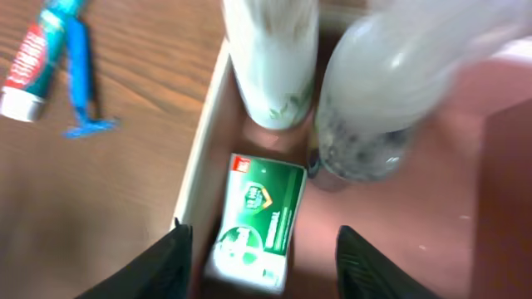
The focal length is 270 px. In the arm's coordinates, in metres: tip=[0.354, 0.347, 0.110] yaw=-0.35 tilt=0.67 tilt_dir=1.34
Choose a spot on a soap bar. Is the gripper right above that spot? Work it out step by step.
Soap bar: pixel (246, 262)
Spot straight below the gripper: (275, 231)
Gap right in the image ≈ -0.019 m
Gap up in the image ≈ -0.021 m
Image right, in the arm's axes = (cos(yaw), sin(yaw)) = (cos(-0.35), sin(-0.35)) = (0.939, -0.343)
Image up, in the arm's axes = (-sin(yaw), cos(yaw)) = (0.343, 0.939)
Move = gap right · image right + gap up · image up = -0.019 · (0.939, -0.343) + (-0.021) · (0.343, 0.939) = (-0.025, -0.013) m
Target = tip + move = (0.354, 0.347) + (-0.025, -0.013) = (0.329, 0.334) m
Distance to move = √((-0.025)² + (-0.013)²) = 0.028 m
Lined up (within 0.02 m)? 0.028 ≥ 0.02, so no
